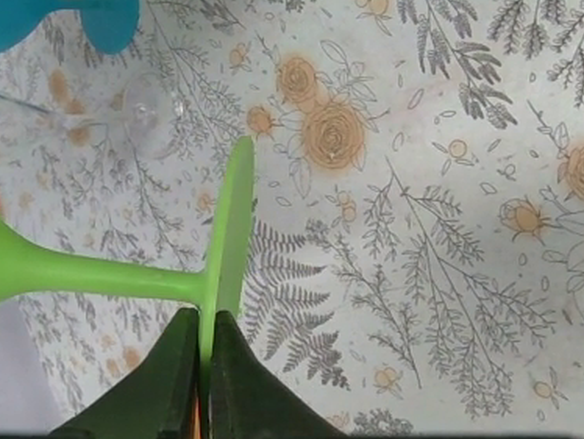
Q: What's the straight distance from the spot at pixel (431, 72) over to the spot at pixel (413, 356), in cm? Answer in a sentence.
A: In the real scene, the spot at pixel (431, 72) and the spot at pixel (413, 356) are separated by 16.3 cm, point to point.
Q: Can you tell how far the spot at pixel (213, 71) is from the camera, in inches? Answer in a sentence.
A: The camera is separated from the spot at pixel (213, 71) by 16.6 in.
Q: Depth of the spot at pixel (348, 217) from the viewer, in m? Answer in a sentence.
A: The spot at pixel (348, 217) is at a depth of 0.378 m.
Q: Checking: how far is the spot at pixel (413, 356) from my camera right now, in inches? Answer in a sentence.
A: In camera coordinates, the spot at pixel (413, 356) has a depth of 14.6 in.
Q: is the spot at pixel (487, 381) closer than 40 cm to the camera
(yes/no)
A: Yes.
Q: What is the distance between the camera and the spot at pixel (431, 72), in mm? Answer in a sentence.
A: The spot at pixel (431, 72) has a depth from the camera of 331 mm.
